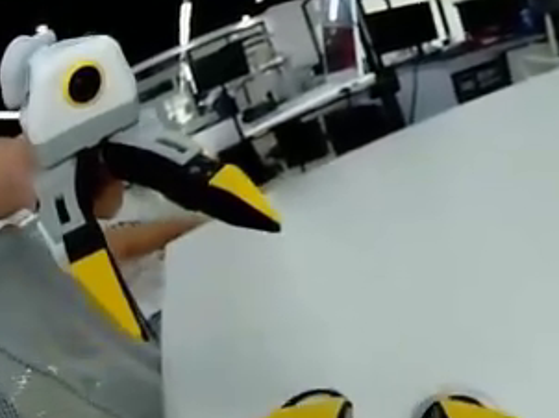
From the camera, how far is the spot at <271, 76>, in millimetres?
Its depth is about 4111 millimetres.
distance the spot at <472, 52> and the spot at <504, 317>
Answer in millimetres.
Close to 1947 millimetres.
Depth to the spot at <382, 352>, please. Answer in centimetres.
22.5 centimetres, roughly.
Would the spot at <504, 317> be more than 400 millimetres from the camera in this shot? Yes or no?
no
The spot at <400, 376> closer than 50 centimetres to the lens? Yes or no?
yes
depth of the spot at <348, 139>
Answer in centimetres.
I'd estimate 256.3 centimetres.
